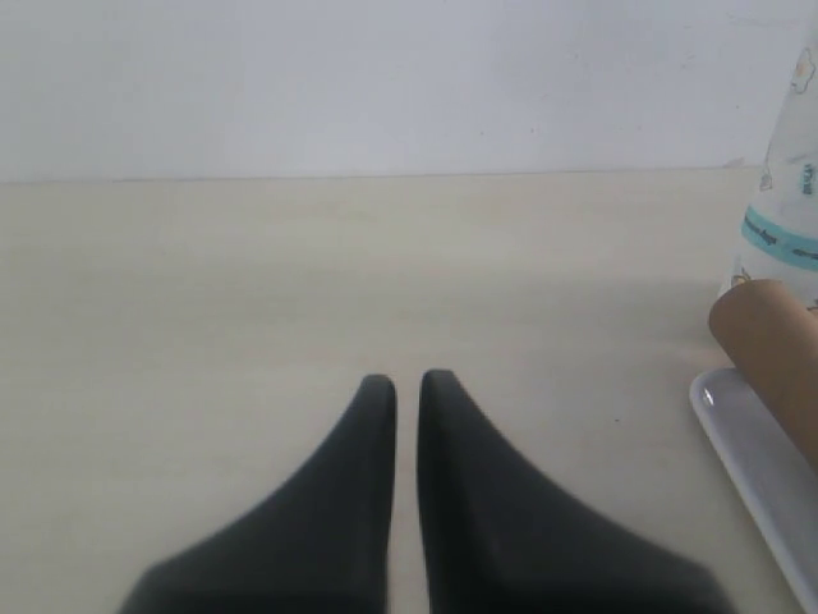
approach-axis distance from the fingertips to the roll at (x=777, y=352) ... 196 mm
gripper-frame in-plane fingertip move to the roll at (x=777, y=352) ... right: 192 mm, down: 80 mm
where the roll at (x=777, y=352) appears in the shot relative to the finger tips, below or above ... above
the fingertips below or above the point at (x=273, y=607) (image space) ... above
